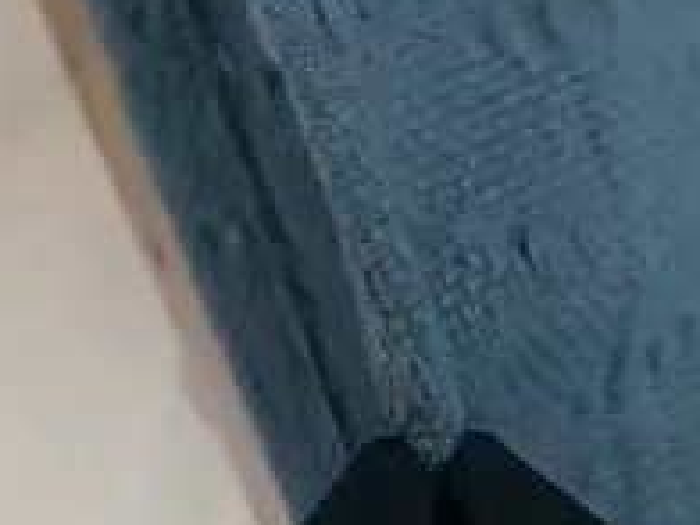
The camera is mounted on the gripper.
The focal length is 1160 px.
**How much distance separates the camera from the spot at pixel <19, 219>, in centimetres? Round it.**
Maybe 15 centimetres.

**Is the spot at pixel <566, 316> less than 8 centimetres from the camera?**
No.

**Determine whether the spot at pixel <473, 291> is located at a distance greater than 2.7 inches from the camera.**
Yes.

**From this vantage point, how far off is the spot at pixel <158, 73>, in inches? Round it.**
6 inches or so.

